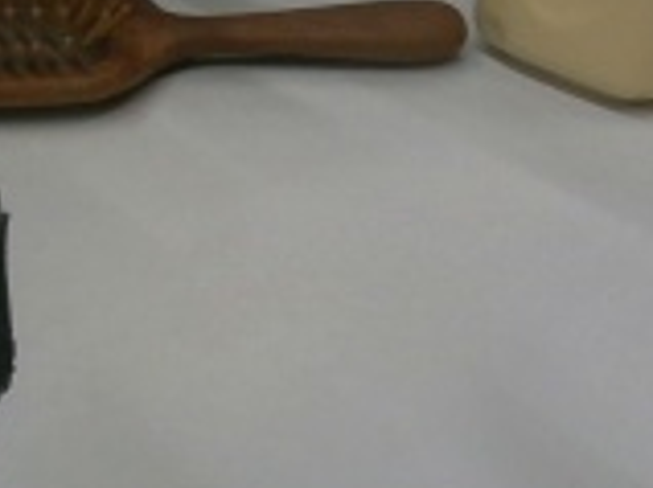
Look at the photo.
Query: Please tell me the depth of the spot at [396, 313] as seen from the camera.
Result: The depth of the spot at [396, 313] is 8.8 in.
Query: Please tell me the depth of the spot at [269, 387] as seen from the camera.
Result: The depth of the spot at [269, 387] is 8.1 in.
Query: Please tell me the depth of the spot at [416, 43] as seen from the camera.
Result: The depth of the spot at [416, 43] is 12.0 in.
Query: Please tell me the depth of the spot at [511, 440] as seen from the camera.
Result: The depth of the spot at [511, 440] is 7.7 in.
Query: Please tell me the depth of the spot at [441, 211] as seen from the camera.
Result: The depth of the spot at [441, 211] is 10.1 in.
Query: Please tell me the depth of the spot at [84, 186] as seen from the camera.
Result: The depth of the spot at [84, 186] is 10.3 in.
